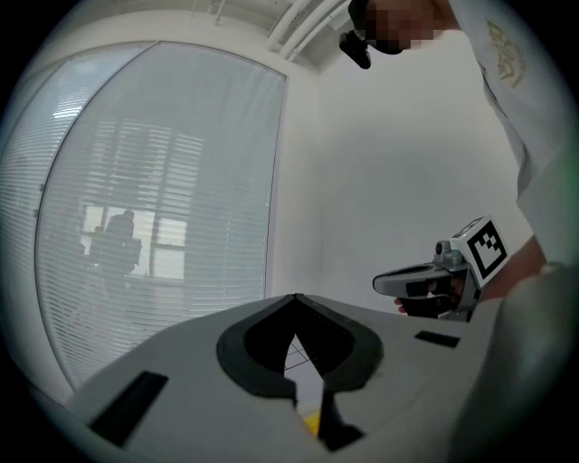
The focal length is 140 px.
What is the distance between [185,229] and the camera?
1.238 ft

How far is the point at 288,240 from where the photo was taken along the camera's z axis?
1.884 feet

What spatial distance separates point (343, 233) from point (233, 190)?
490 millimetres

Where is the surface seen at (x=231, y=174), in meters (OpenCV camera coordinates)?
(-0.229, -0.212, 0.474)

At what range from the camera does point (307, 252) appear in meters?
0.62

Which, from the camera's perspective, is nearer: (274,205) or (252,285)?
(252,285)

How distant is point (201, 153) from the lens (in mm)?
414

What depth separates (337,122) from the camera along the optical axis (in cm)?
68.1

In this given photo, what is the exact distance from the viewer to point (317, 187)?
0.71 m

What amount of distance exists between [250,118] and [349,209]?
25.18 inches

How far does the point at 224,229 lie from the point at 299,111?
860 millimetres

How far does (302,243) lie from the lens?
612mm

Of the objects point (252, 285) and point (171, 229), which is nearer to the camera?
point (171, 229)

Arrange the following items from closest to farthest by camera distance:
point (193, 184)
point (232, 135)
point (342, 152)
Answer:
1. point (193, 184)
2. point (232, 135)
3. point (342, 152)

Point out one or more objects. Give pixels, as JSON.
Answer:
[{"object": "yellow cob", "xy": [309, 422]}]

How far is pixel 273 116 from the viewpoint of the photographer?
1.991 feet

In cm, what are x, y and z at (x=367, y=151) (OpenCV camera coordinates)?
(34.0, -34.9, 51.3)

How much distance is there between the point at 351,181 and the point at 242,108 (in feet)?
2.08
